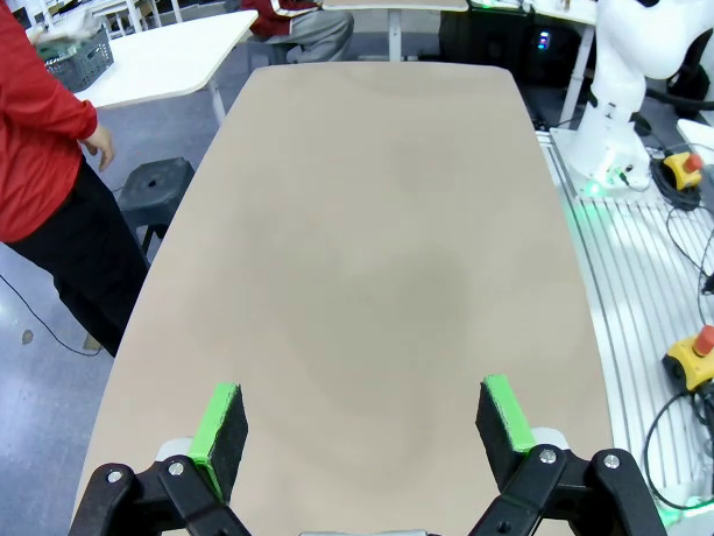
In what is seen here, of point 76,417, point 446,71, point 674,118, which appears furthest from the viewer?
point 674,118

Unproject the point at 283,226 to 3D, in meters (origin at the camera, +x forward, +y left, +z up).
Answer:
(0.595, 0.105, 0.059)

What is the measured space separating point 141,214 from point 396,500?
4.505 feet

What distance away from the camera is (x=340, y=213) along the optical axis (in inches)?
23.77

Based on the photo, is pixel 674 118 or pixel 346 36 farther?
pixel 674 118

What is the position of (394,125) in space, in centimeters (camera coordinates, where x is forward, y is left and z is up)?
(73.5, -6.7, 25.9)

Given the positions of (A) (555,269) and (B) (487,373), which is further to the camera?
(A) (555,269)

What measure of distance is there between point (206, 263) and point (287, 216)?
0.444 ft

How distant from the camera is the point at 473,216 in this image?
58.9 centimetres

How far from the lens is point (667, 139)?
2.210m

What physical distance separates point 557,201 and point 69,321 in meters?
1.905

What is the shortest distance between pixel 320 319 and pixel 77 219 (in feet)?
2.238

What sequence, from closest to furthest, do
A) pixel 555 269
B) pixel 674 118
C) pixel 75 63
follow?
pixel 555 269, pixel 75 63, pixel 674 118

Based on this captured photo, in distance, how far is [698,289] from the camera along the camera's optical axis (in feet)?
2.096

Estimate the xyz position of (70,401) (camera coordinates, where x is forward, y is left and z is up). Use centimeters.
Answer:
(134.8, 114.1, -52.4)

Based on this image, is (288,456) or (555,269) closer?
(288,456)

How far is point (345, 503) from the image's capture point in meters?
0.369

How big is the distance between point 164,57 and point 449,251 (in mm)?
1076

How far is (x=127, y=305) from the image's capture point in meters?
1.051

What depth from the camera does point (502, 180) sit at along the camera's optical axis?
633 millimetres

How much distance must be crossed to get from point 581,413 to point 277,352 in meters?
0.354

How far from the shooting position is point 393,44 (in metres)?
1.585

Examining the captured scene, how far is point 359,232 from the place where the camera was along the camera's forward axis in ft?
1.906
